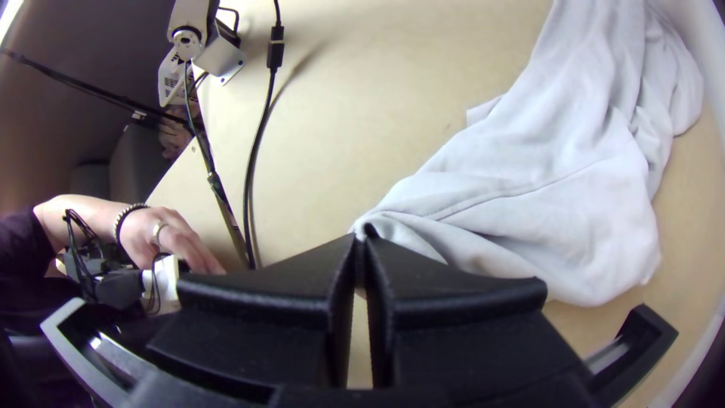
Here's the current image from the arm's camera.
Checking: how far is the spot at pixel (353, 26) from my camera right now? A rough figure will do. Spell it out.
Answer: twenty-eight centimetres
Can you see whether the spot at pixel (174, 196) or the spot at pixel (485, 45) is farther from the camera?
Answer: the spot at pixel (174, 196)
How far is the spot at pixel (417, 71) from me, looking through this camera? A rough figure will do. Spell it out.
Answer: twenty-five centimetres
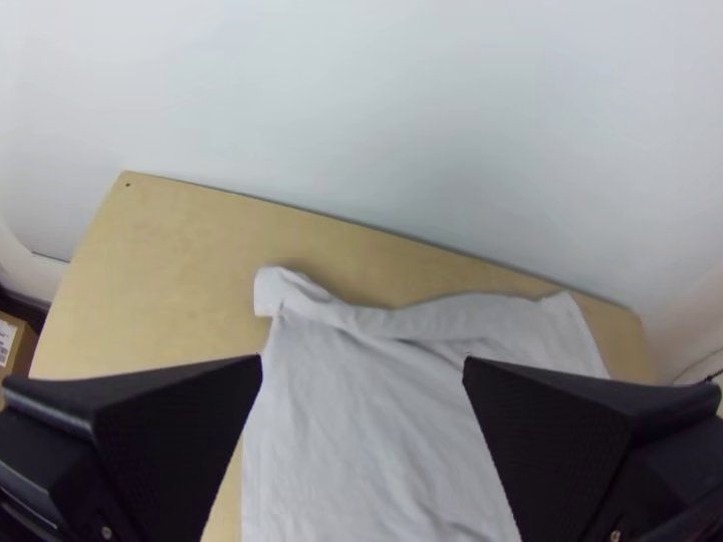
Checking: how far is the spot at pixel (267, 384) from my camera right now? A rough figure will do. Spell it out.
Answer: thirty-five centimetres
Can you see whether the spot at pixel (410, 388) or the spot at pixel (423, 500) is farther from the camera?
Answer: the spot at pixel (410, 388)
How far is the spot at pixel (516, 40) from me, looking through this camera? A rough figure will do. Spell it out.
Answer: twenty-nine centimetres
